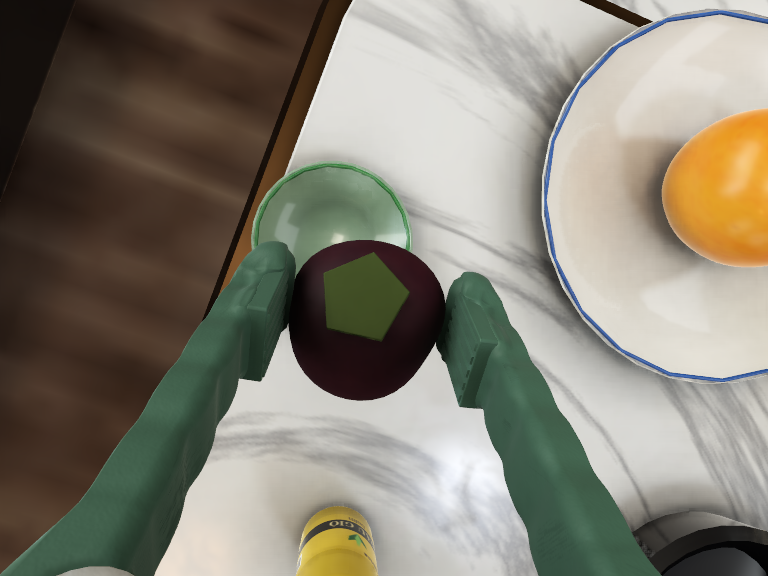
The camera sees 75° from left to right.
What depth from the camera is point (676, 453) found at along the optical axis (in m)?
0.287

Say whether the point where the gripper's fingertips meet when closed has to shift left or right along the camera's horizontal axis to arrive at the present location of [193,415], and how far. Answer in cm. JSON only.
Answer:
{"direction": "left", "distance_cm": 3.3}

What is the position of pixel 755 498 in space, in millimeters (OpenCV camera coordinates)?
(219, 124, 293)

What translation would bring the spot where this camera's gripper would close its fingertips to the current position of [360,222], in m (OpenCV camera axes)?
(-0.007, -0.039, 0.086)

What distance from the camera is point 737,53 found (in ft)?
0.890

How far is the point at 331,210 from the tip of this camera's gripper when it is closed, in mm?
99

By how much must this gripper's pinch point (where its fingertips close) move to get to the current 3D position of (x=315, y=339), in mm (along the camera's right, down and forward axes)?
(-17, 12, -17)

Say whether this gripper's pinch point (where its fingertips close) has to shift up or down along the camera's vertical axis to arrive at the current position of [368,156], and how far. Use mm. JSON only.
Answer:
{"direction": "up", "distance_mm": 75}

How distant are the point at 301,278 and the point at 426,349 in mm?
49

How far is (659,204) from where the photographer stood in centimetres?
27.9

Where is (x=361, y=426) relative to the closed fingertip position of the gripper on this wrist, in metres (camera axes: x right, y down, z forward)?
(-0.007, 0.070, 0.093)

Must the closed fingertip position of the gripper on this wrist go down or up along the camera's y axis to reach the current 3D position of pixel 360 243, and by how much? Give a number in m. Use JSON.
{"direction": "up", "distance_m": 0.020}

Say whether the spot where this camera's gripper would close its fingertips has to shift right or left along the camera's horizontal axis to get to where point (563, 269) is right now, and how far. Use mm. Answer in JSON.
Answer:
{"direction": "right", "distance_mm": 99}

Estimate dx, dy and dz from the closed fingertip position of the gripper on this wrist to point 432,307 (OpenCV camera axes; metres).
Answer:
(0.021, 0.002, -0.014)

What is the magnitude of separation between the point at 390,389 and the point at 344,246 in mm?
52

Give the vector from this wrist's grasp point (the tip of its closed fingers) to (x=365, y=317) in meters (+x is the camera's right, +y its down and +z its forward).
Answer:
(0.000, 0.004, -0.025)

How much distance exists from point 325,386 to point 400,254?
0.170ft

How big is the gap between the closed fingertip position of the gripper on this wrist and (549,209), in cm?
13.0

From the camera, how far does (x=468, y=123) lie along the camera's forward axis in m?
0.270

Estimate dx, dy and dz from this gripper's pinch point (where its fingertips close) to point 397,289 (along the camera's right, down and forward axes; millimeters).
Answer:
(10, -4, -23)
